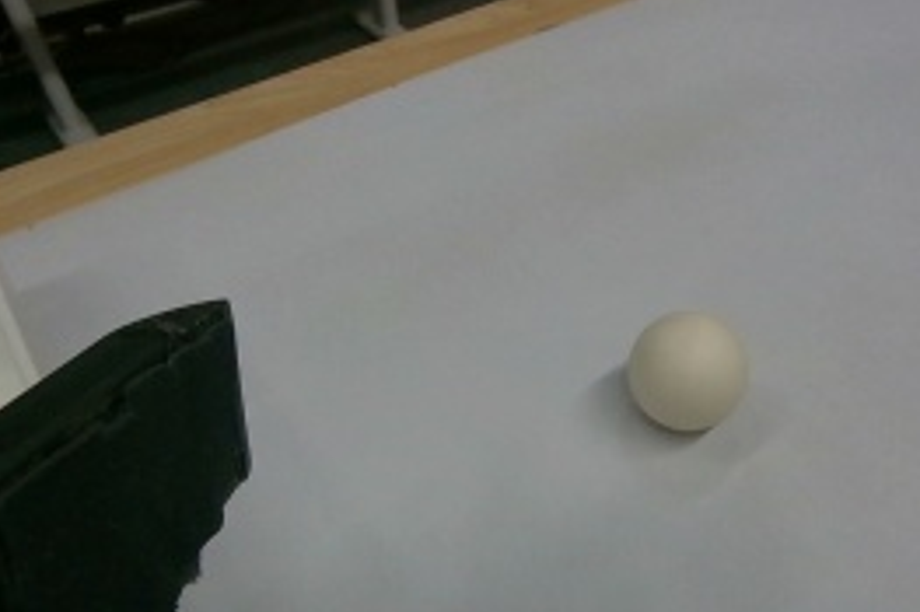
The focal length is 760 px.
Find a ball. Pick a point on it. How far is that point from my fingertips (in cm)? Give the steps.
Where the fingertips would meet: pixel (610, 355), depth ~ 11.4 cm
Ball: pixel (687, 358), depth ~ 24.3 cm
Ahead = object depth - fingertip depth = 24.3 - 11.4 = 12.9 cm
Right of the fingertips ~ 3.6 cm
Down from the fingertips ~ 1.0 cm
Distance = sqrt(ahead**2 + right**2 + down**2) = sqrt(12.9**2 + 3.6**2 + 1.0**2) = 13.4 cm
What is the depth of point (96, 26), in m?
1.996
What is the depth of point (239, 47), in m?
1.968
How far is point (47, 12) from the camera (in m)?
1.499
